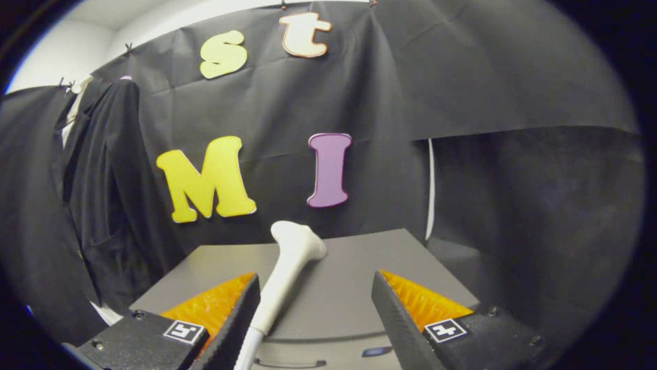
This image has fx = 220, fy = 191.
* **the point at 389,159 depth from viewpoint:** 78.8 cm
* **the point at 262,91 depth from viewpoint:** 72.9 cm
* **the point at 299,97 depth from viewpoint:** 74.5 cm
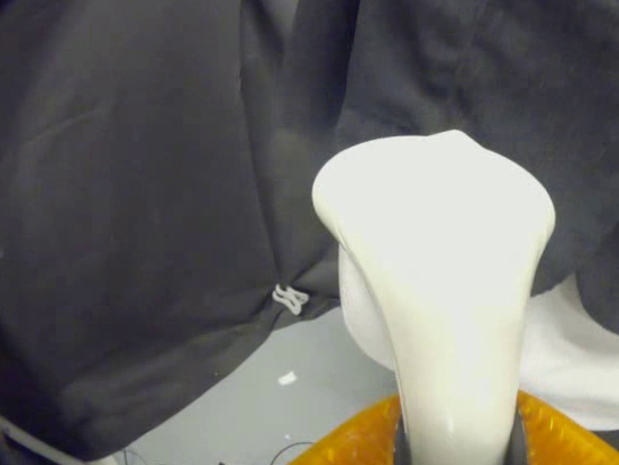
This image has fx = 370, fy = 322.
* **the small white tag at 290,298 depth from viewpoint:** 39.6 cm
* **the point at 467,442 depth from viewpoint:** 8.4 cm
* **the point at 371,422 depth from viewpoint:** 10.8 cm
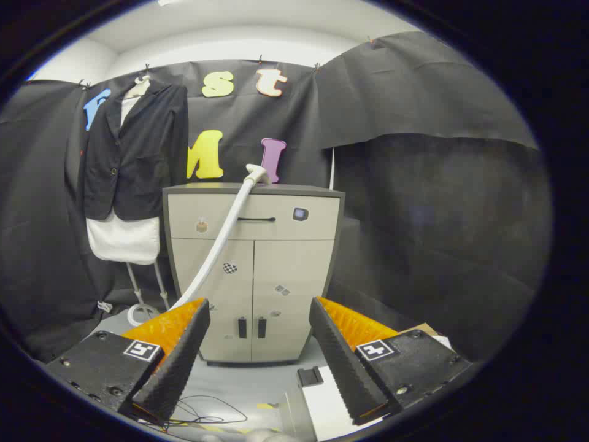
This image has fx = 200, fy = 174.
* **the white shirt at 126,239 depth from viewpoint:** 50.9 cm
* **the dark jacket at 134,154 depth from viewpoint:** 47.6 cm
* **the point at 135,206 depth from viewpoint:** 51.0 cm
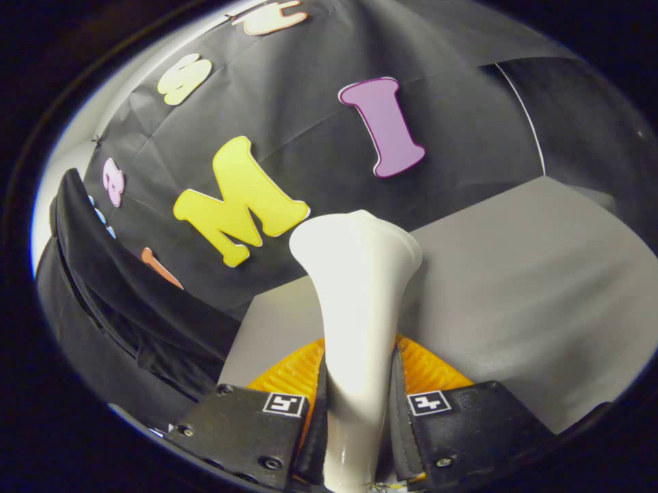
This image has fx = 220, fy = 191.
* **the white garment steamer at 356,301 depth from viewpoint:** 11.5 cm
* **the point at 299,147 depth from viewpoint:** 51.4 cm
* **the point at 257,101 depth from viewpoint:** 43.0 cm
